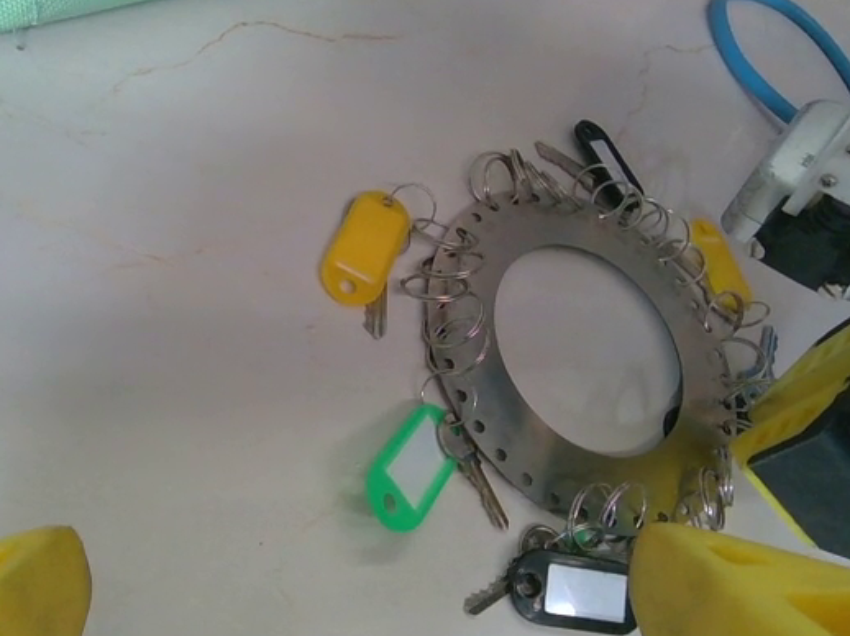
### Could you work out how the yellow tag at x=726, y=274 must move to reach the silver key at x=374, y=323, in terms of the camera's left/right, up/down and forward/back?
Left by 16.3 centimeters / down by 2.2 centimeters / back by 7.6 centimeters

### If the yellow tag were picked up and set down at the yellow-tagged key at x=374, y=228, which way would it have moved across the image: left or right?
Left

